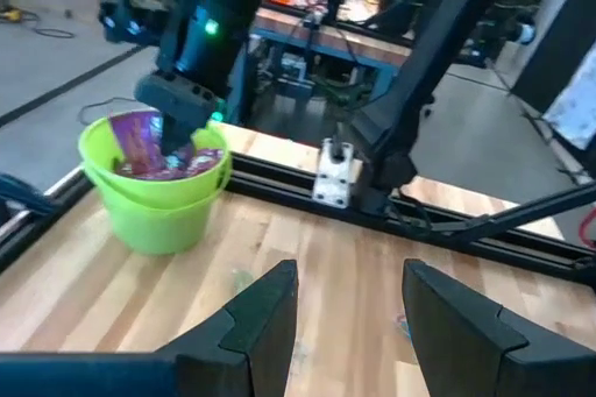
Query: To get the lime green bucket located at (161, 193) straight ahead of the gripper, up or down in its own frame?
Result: down
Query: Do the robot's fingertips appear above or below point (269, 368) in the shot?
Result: above
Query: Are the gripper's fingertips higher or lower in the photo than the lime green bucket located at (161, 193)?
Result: lower
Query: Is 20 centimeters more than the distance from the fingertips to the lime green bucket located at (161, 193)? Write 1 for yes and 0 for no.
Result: 0
